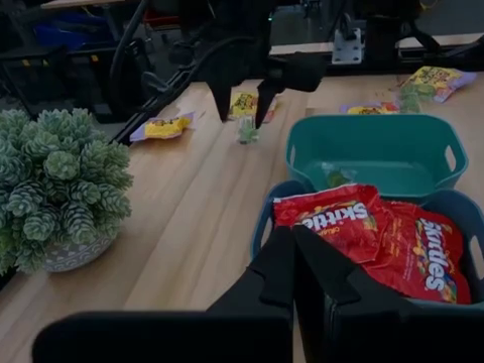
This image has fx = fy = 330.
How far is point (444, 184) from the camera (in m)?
0.26
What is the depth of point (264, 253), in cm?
8.3
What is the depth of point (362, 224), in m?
0.23
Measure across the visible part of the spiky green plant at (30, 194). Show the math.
Physical size ≈ 12.1 cm
Edges: (30, 120), (32, 270)
Size in the image = √((32 − 30)² + (270 − 120)²) = 150 px
